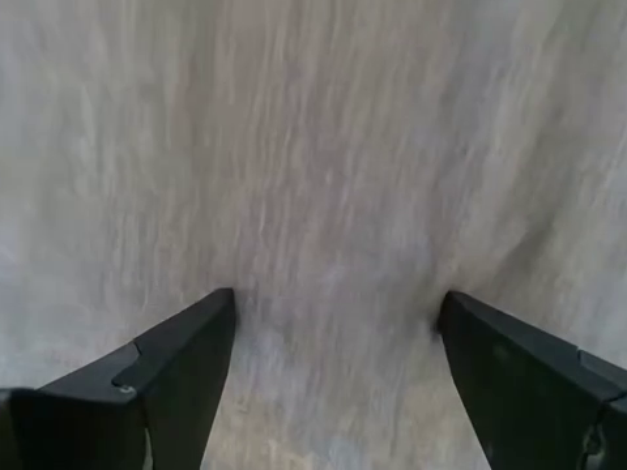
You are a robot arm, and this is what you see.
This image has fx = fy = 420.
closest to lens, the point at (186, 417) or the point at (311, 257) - The point at (186, 417).
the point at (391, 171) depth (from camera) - 4.0 in.
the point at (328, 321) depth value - 4.3 in.
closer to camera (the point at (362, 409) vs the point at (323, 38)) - The point at (323, 38).
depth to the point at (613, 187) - 4.0 in.
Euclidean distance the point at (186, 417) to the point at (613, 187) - 4.2 in.
